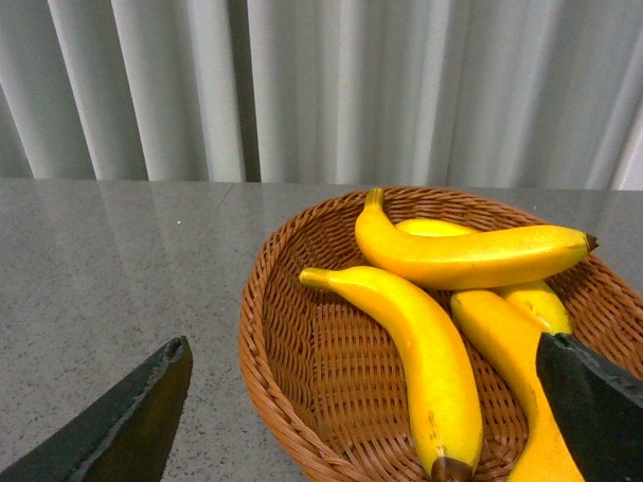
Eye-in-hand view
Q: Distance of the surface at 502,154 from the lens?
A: 62.9 centimeters.
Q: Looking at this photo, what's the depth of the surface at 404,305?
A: 29.8 centimeters.
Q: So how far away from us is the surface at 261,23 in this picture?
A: 52.9 centimeters.
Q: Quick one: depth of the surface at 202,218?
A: 52.2 centimeters.
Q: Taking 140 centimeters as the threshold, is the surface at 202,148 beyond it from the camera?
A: No.
